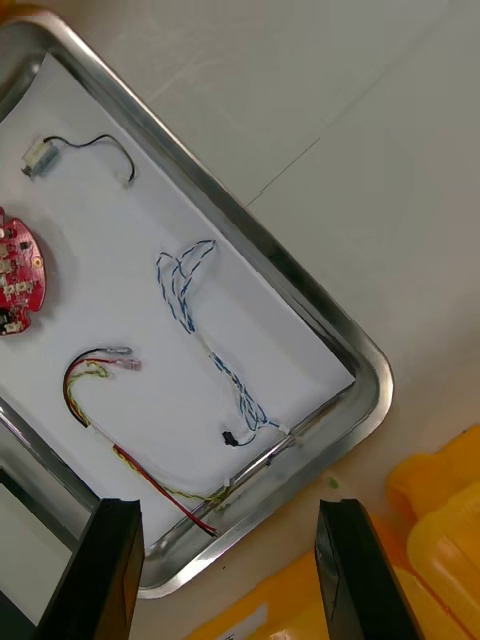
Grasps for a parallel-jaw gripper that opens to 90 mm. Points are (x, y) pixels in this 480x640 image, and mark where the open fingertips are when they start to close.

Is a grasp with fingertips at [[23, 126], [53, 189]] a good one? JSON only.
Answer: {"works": true}

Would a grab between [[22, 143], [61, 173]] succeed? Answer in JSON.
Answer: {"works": true}

